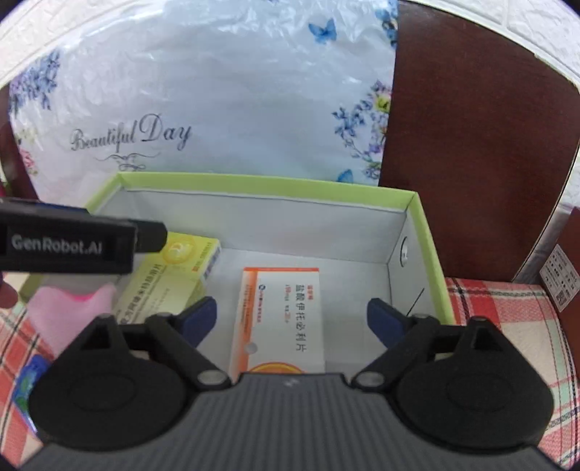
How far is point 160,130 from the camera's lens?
201 mm

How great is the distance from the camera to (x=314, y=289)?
0.694ft

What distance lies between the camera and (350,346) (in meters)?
0.199

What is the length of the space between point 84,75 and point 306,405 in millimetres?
301

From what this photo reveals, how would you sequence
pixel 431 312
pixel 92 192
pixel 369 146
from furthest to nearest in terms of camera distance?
pixel 92 192 > pixel 369 146 > pixel 431 312

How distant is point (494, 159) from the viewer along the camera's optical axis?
0.555 feet

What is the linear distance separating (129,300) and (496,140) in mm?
331

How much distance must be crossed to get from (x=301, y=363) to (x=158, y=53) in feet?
0.838

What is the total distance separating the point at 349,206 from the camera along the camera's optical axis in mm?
211

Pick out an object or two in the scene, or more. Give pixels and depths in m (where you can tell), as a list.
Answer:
- dark red box (569, 275)
- green-rimmed cardboard box (420, 232): 0.171 m
- dark brown board (470, 144): 0.168 m
- yellow medicine carton (170, 279): 0.216 m
- orange-and-white medicine carton (281, 318): 0.192 m

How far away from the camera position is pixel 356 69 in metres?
0.154

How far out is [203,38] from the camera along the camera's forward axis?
0.150 metres

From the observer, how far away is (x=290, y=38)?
14.6 centimetres

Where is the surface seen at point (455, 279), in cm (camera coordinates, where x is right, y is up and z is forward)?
(17.7, -4.8, 24.7)

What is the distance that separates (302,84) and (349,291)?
17.4cm

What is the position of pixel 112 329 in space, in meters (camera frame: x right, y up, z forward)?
(-0.057, -0.031, 0.069)

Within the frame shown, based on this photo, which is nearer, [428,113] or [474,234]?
[428,113]

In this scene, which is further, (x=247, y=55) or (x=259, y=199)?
(x=259, y=199)
